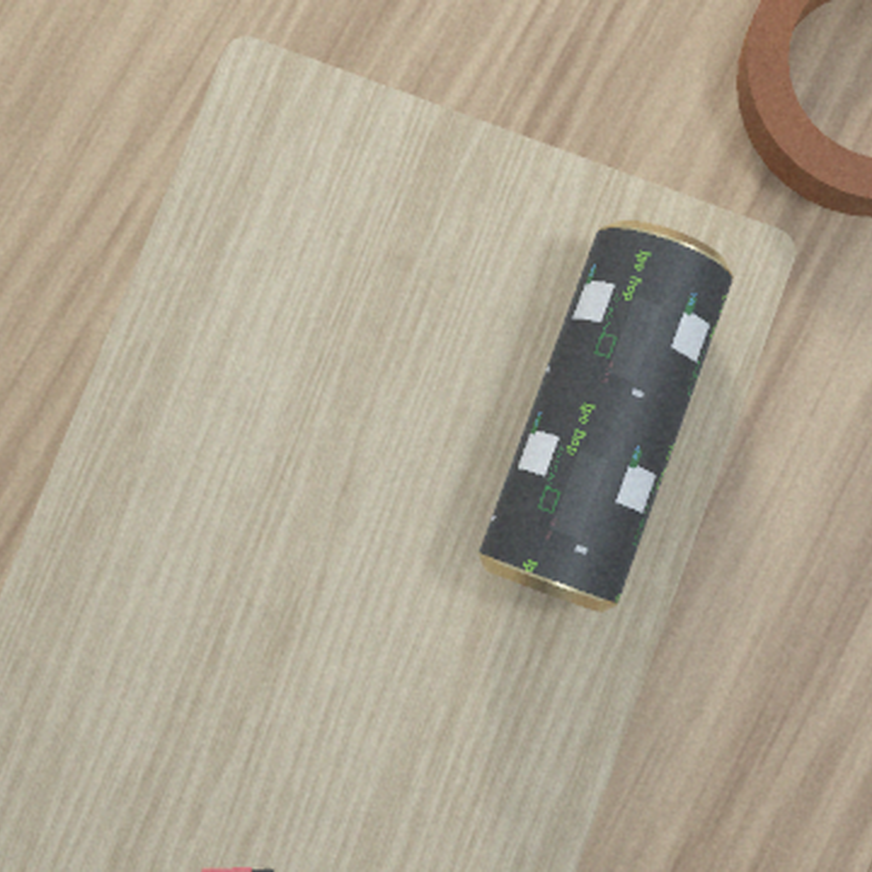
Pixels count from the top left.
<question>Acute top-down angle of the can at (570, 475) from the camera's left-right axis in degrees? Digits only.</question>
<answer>69</answer>
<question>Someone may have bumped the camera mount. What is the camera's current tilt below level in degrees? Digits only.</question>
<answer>83</answer>
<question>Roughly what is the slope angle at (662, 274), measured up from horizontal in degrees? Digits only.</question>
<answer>2</answer>
